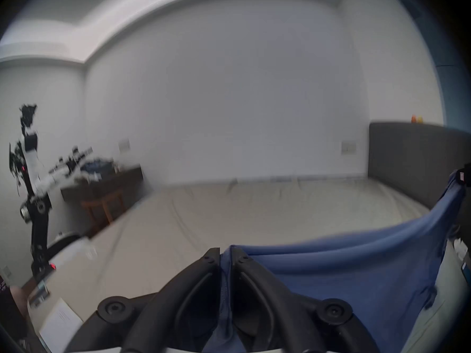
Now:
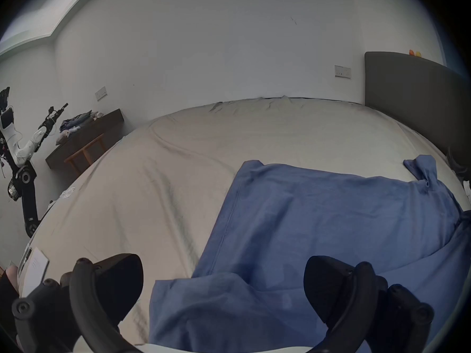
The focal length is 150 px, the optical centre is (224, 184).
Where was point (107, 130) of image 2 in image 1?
[127, 187]
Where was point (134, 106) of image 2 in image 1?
[155, 168]
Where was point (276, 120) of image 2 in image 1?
[286, 217]
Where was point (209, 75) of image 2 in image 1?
[227, 153]
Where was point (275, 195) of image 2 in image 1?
hidden
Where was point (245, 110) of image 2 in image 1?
[258, 198]
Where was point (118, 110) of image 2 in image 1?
[139, 167]
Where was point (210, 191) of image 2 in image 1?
hidden
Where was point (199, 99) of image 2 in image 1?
[216, 174]
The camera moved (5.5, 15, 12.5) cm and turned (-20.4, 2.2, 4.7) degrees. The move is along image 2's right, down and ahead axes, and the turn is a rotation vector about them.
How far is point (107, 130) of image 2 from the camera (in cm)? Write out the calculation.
In image 1: (127, 187)
Lens distortion: too large to triangulate
Estimated depth: about 100.7 cm
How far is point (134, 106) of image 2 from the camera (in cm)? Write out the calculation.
In image 1: (155, 168)
Lens distortion: too large to triangulate
Estimated depth: about 110.4 cm
